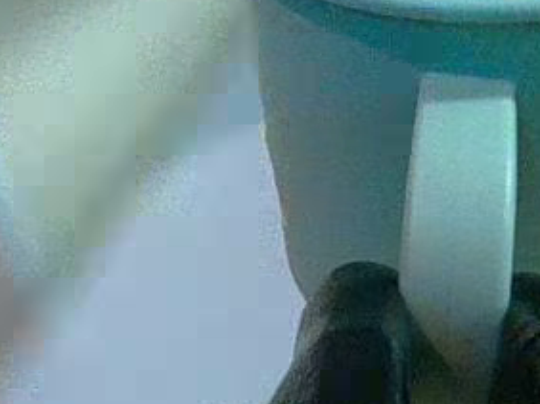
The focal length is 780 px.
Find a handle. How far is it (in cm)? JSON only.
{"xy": [454, 267], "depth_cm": 8.4}
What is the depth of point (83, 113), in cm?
44.7
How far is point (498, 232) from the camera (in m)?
0.084
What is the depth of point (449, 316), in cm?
8.5
